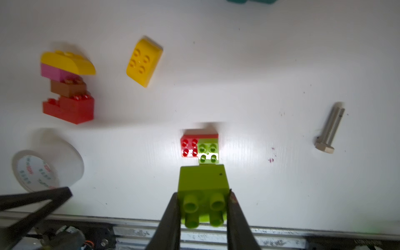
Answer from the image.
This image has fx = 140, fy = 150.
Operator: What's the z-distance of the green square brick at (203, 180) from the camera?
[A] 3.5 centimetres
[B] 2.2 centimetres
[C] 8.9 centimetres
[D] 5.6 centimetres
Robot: C
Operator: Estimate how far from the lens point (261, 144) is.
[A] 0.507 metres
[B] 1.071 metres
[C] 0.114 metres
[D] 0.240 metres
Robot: D
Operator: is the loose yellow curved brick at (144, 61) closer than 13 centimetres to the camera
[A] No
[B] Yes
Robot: A
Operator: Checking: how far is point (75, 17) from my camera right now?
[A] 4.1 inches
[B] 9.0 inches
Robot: B
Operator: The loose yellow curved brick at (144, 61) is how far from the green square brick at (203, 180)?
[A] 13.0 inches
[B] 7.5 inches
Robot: B
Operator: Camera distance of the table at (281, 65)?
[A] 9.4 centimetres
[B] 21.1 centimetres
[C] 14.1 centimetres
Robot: B
